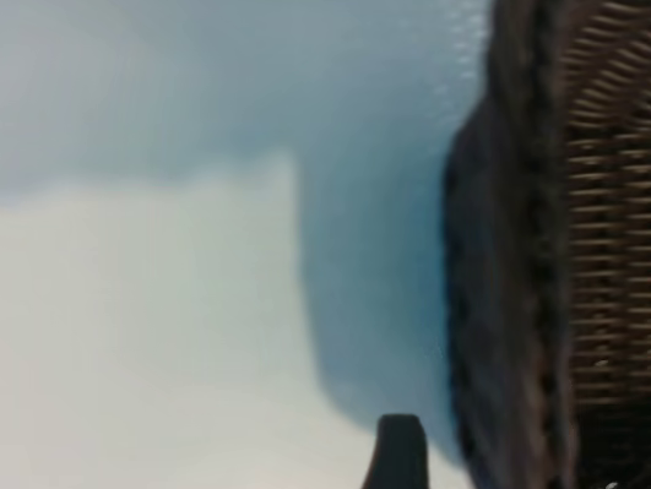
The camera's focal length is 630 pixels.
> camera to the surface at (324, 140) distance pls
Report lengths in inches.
8.7 inches.
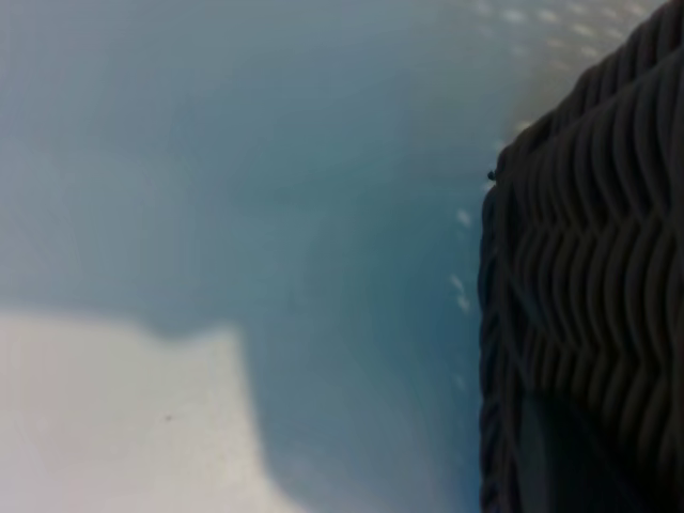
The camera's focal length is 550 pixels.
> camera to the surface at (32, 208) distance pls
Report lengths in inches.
4.9 inches.
